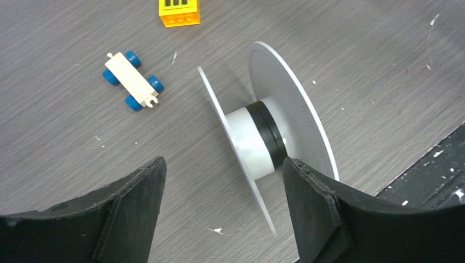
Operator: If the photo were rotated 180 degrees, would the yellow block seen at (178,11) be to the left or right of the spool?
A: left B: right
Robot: B
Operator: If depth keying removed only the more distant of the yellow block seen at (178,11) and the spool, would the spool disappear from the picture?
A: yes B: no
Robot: B
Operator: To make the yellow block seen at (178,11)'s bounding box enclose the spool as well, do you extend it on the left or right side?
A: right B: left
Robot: A
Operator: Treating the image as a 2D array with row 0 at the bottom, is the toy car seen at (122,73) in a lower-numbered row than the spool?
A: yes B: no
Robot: B
